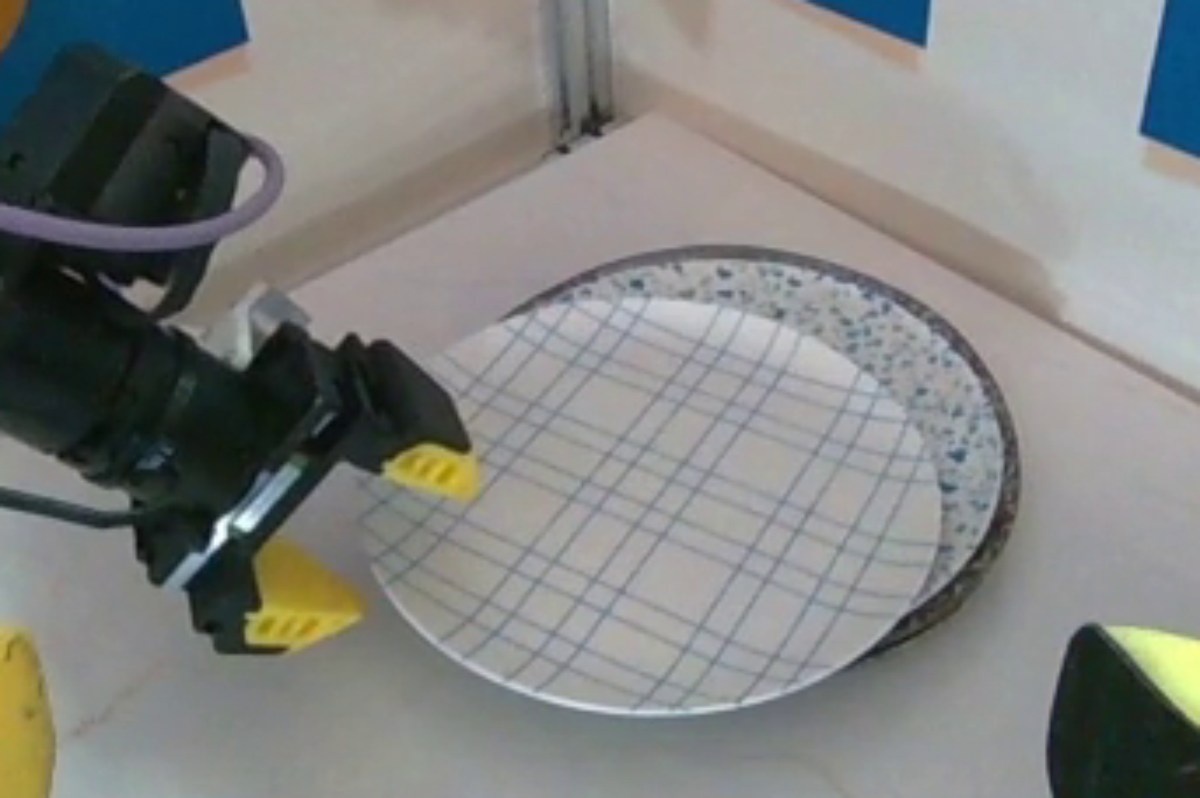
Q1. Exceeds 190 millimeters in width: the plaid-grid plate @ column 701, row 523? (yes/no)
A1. Yes

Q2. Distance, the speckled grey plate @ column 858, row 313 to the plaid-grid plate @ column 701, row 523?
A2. Approximately 156 millimeters

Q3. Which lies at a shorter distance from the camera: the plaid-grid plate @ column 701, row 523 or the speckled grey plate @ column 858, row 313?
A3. The plaid-grid plate

